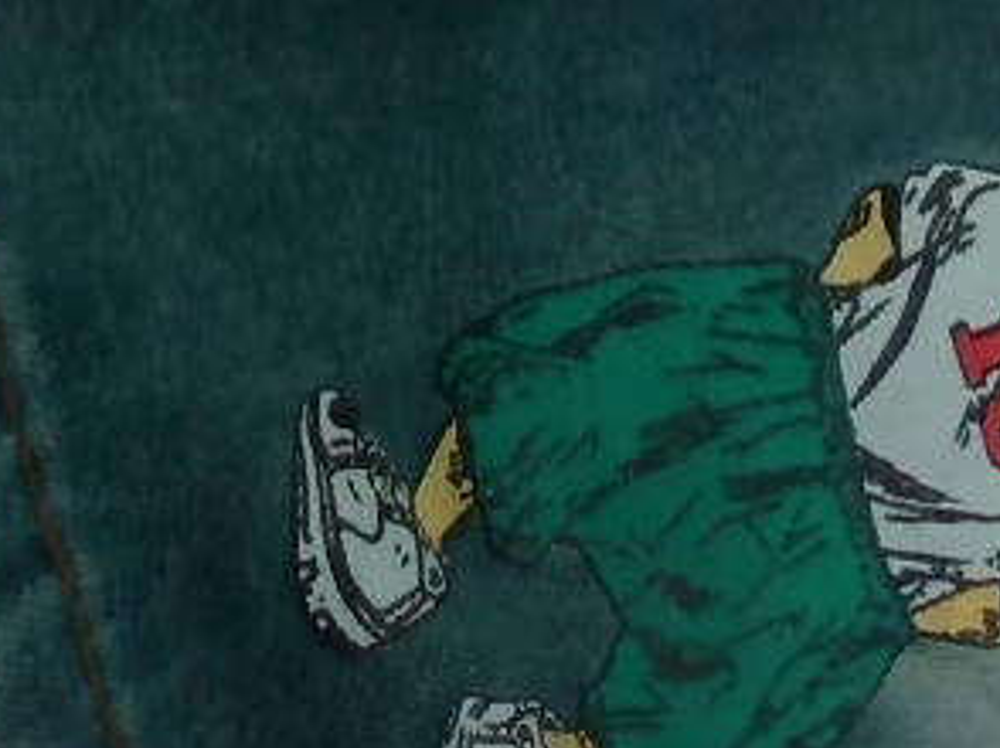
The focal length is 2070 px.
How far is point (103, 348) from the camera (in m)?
0.19
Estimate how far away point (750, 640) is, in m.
0.23
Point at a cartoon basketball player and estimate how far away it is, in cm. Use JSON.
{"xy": [804, 467], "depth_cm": 24.2}
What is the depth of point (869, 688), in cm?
24.1
